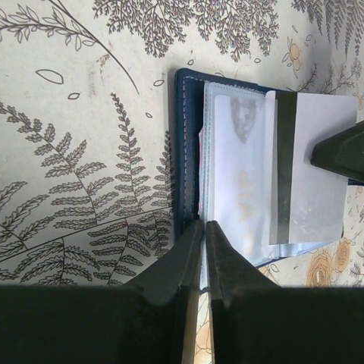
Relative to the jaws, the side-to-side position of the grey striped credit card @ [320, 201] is 6.8 cm to the right.
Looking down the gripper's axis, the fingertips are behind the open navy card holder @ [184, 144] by 2.4 cm.
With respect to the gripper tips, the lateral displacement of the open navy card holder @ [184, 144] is 0.9 cm to the left.
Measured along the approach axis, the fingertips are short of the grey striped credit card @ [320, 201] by 3.7 cm.
